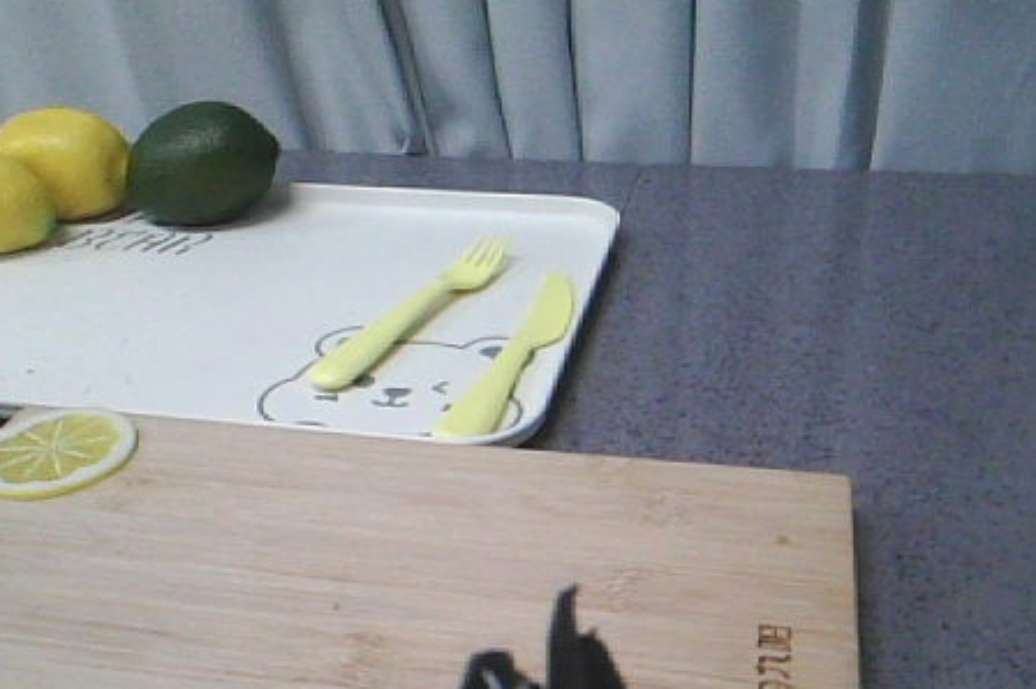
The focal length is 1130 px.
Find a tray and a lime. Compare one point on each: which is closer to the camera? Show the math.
Tray: at (128, 315), depth ≈ 56.8 cm
Lime: at (200, 165), depth ≈ 63.1 cm
Depths: 56.8 < 63.1
Closer to the camera: tray
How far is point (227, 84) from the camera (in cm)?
78.1
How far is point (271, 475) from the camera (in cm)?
42.1
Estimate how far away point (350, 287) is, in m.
0.585
